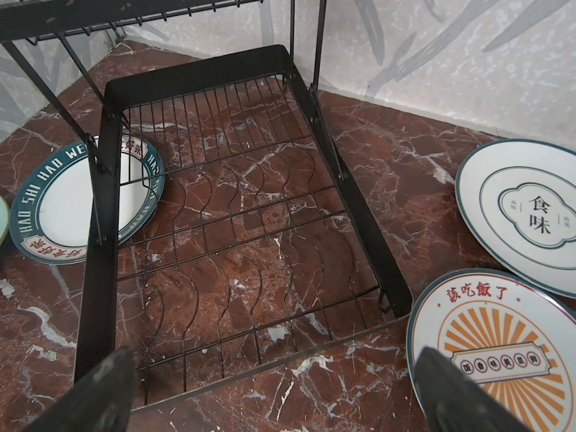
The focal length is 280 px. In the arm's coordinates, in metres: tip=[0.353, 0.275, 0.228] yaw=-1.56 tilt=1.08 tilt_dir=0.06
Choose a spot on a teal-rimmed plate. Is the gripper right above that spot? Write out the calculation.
Teal-rimmed plate: at (49, 216)
Where the gripper would land: (293, 395)
Offset right in the image ≈ -0.327 m
Offset up in the image ≈ 0.189 m
Image right, in the arm's axes = (cos(yaw), sin(yaw)) = (cos(-1.56), sin(-1.56)) = (0.011, -1.000)
Image up, in the arm's axes = (-sin(yaw), cos(yaw)) = (1.000, 0.011)
Move = offset right * image right + offset up * image up = -0.327 * (0.011, -1.000) + 0.189 * (1.000, 0.011) = (0.185, 0.329) m
Goal = tip + move = (0.353, 0.275) + (0.185, 0.329) = (0.538, 0.604) m
Length of the move = sqrt(0.185^2 + 0.329^2) = 0.377 m
Lined up (within 0.02 m)? 0.377 >= 0.02, so no
